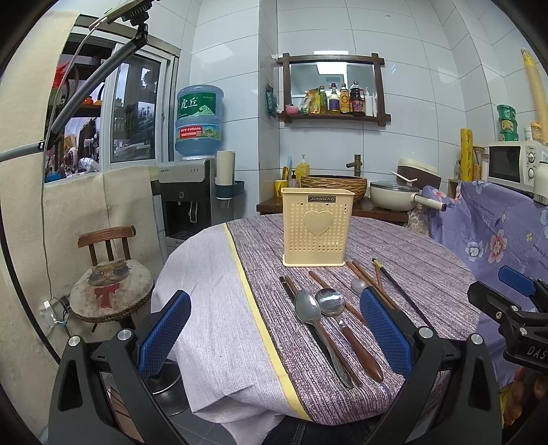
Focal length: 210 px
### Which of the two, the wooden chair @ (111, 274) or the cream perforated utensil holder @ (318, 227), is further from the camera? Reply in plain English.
The wooden chair, it's more distant.

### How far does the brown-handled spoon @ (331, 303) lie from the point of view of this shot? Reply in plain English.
The brown-handled spoon @ (331, 303) sits about 27.7 cm away.

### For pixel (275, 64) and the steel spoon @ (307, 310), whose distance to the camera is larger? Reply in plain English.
The farther one is pixel (275, 64).

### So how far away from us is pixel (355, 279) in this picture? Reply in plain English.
Looks like 33.9 cm.

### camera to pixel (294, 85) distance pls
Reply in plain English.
Pixel (294, 85) sits about 124.5 cm away.

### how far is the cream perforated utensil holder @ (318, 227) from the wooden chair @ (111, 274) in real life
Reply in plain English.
Around 65.8 cm.

